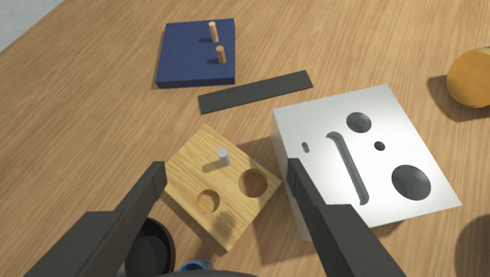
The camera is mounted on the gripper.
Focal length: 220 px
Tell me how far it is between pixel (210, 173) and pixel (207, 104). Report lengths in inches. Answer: 4.5
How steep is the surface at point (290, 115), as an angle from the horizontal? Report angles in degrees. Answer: 0
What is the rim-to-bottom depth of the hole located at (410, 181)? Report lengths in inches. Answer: 1.4
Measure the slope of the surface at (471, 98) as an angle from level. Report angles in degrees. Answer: 90
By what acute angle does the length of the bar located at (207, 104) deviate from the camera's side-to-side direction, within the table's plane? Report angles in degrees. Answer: 14
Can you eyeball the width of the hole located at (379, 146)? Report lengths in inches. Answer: 0.5
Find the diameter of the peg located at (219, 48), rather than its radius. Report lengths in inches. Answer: 0.4
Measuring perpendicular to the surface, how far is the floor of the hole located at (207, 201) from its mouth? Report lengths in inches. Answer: 0.5
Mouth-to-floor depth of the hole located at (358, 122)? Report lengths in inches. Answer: 0.8
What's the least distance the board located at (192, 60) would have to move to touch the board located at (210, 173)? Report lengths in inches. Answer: 3.0
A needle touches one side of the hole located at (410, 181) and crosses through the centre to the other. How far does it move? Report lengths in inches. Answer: 1.3
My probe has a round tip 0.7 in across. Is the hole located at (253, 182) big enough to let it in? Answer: yes
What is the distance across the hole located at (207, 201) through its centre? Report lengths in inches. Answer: 1.1
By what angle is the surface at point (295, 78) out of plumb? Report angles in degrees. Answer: 90
